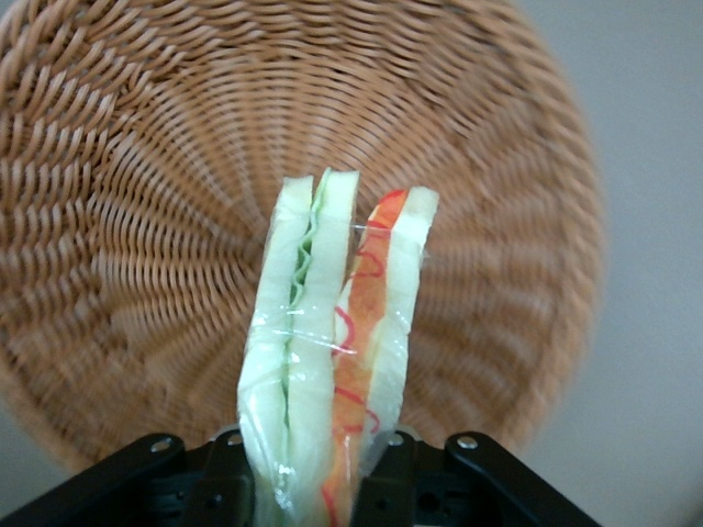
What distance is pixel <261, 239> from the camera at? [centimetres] About 22.9 centimetres
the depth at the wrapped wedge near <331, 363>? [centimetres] About 12.0 centimetres
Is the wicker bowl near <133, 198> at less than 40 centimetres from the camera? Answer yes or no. Yes
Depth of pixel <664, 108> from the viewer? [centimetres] About 22.3 centimetres
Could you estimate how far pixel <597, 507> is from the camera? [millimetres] About 273 millimetres
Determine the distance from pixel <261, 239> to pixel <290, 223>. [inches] About 3.8 inches
